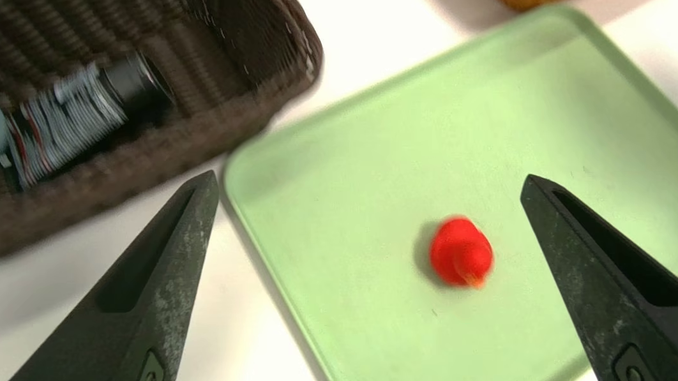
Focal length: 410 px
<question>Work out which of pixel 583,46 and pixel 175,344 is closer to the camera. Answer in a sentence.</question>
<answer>Measured from the camera, the closer of pixel 583,46 and pixel 175,344 is pixel 175,344.</answer>
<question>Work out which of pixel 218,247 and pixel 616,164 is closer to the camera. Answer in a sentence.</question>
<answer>Measured from the camera, the closer of pixel 218,247 and pixel 616,164 is pixel 218,247.</answer>
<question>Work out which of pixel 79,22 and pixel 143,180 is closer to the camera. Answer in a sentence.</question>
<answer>Measured from the camera, the closer of pixel 79,22 and pixel 143,180 is pixel 143,180.</answer>
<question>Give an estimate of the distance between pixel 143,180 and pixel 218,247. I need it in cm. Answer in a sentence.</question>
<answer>Between pixel 143,180 and pixel 218,247, the distance is 7.2 centimeters.</answer>
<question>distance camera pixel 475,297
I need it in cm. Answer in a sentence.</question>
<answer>The distance between the lens and pixel 475,297 is 30.2 centimeters.</answer>
